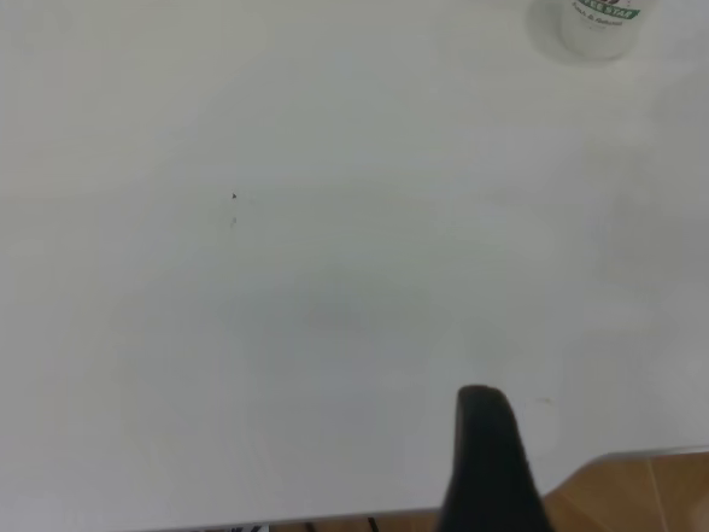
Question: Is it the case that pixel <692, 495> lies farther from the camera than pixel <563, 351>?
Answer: yes

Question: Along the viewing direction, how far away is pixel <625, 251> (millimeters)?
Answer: about 526 mm

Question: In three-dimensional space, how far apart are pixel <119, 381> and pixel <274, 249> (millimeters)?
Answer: about 138 mm

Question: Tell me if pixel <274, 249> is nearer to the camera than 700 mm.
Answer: yes

